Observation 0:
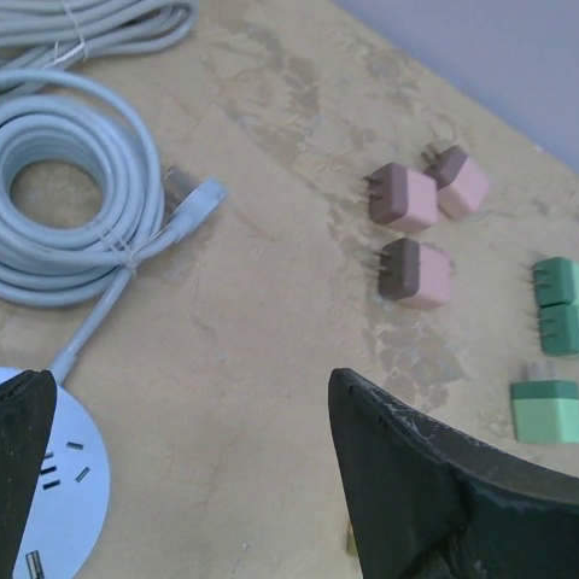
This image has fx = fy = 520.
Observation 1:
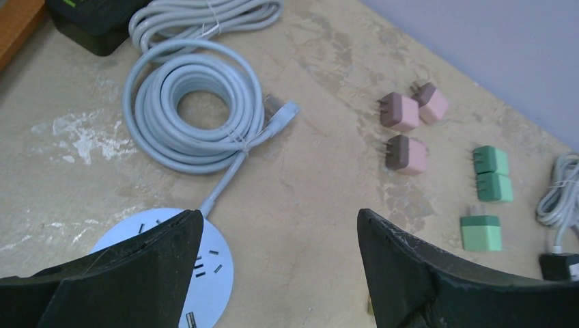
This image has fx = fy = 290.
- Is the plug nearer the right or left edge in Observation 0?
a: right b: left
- a
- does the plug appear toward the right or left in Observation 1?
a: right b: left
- a
